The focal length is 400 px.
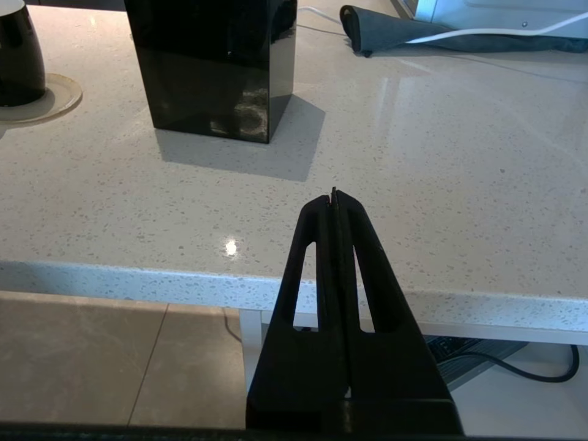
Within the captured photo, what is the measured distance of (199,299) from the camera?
300mm

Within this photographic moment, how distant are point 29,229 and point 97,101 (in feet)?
0.68

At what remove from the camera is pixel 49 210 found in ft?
1.06

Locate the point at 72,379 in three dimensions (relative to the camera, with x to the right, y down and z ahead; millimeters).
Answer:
(-646, 464, 1146)

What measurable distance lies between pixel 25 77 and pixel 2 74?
0.069ft

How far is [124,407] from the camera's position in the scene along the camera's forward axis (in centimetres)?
109.5

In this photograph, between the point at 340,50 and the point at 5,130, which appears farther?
the point at 340,50

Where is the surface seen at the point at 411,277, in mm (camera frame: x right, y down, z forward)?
(87, 42, 290)

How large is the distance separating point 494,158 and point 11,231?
17.53 inches

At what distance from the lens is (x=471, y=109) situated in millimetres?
484

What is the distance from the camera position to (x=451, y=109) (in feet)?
1.58

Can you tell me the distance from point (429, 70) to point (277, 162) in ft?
1.06

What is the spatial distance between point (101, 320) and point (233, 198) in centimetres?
114.7

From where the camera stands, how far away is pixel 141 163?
372 millimetres

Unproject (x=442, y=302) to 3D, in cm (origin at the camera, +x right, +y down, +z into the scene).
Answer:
(11.0, 6.1, 29.2)

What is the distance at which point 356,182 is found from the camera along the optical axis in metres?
0.36

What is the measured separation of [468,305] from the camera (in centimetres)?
29.3

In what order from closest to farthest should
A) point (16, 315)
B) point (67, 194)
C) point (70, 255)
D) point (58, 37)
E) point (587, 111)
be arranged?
point (70, 255)
point (67, 194)
point (587, 111)
point (58, 37)
point (16, 315)

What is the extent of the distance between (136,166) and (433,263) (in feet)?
0.90

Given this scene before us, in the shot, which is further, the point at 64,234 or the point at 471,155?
the point at 471,155

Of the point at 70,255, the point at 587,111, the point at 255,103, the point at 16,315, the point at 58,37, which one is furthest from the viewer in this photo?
the point at 16,315

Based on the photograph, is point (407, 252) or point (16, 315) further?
point (16, 315)

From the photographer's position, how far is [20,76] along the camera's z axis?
0.42 metres
